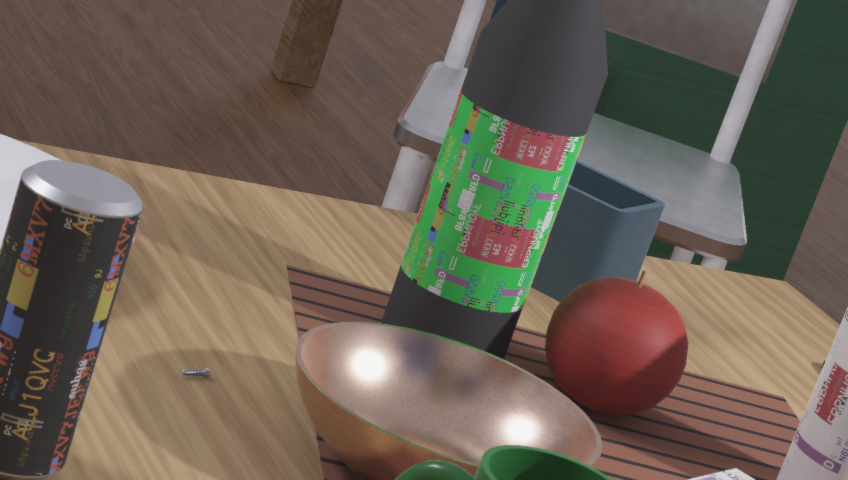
camera to the can located at (56, 305) distance pls
Report lengths in cm. Answer in JSON. -> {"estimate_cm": 91}
Give me the depth of the bowl located at (427, 401). Report lengths in cm. Answer in JSON. -> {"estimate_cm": 114}
How much farther off is the surface at (776, 30) than the surface at (847, 340), in cm? Answer in JSON. -> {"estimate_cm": 166}
Is the surface at (11, 30) set back farther from the camera than the surface at (517, 96)? Answer in JSON. -> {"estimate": true}
